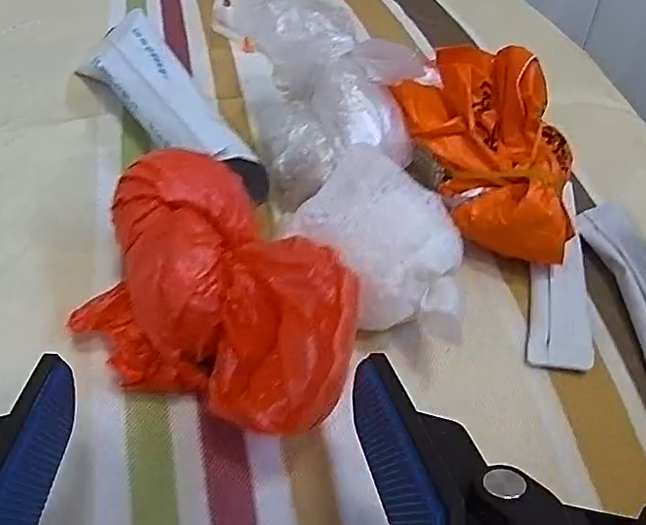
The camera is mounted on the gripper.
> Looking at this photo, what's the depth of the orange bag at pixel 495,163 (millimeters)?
195 mm
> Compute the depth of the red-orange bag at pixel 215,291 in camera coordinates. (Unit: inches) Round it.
6 in
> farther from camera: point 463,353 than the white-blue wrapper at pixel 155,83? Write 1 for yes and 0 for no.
0
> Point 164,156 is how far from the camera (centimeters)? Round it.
16 cm
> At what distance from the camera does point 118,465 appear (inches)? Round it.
6 in
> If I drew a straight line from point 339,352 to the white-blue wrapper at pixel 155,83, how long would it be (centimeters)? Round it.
14 cm
